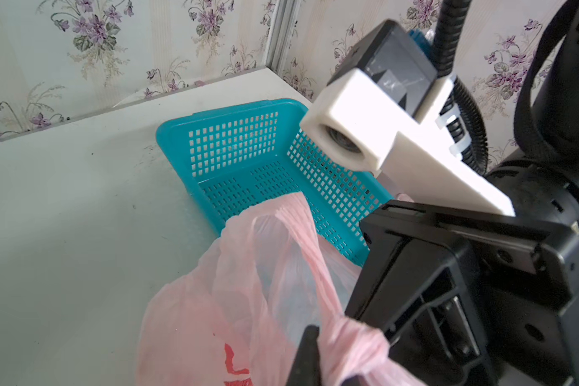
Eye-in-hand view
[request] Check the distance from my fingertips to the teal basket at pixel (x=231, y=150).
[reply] 17.0 in
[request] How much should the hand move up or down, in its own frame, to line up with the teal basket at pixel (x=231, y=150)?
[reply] 3.5 in down
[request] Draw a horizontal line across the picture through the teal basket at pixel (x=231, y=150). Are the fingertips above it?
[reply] no
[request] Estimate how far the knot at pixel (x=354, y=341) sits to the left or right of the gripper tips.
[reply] 0.3 in to the right
